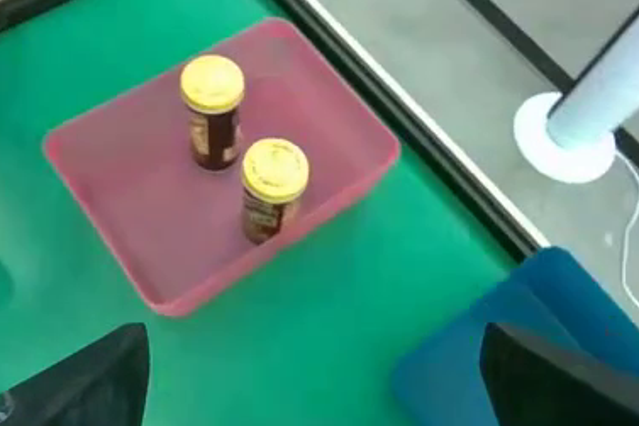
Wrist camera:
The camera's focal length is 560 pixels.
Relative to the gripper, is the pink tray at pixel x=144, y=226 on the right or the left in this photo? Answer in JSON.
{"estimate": "left"}
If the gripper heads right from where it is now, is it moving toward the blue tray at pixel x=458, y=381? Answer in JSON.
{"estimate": true}
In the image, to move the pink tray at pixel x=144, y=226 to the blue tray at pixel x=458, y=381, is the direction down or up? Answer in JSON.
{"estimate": "down"}
